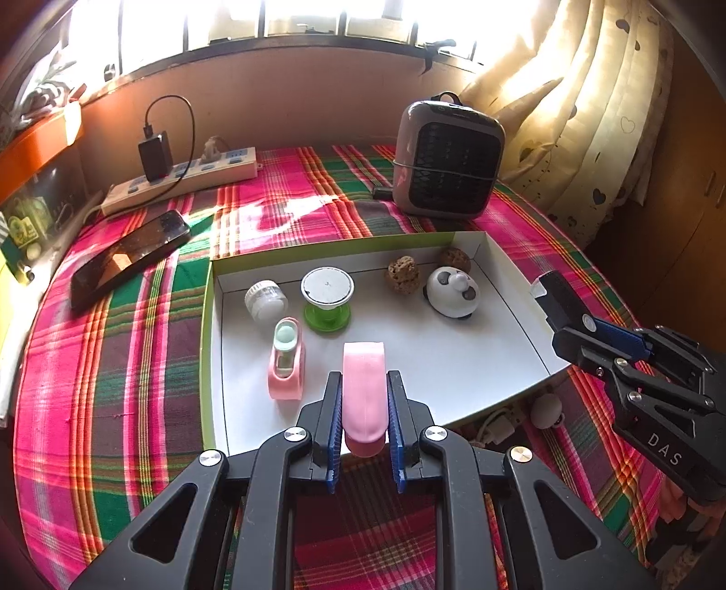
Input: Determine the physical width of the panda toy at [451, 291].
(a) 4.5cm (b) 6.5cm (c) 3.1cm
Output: a
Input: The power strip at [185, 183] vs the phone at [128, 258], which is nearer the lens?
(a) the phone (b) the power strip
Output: a
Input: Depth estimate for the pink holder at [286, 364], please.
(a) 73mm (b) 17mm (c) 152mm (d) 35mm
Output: c
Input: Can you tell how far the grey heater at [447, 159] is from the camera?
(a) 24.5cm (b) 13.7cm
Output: a
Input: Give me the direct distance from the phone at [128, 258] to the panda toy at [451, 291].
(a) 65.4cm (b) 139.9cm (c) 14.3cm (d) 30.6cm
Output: d
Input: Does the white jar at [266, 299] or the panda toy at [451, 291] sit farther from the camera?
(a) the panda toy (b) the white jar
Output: a
